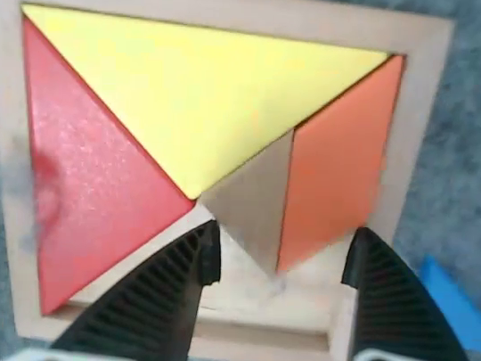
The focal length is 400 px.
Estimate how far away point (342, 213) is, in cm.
12.3
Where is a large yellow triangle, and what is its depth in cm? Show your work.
Location: (208, 91)
Edges: (183, 192), (205, 27)
Span in the image = √((205 − 183)² + (192 − 27)²) = 166 px
True span ≈ 4.7 cm
Depth = focal length × true span / span in the image = 400 × 4.7 / 166 = 11.3 cm
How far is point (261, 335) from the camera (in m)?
0.147
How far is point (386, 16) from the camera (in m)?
0.103
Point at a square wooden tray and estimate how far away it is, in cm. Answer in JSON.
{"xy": [226, 7], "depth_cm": 10.3}
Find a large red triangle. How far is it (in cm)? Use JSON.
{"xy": [93, 179], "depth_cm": 12.0}
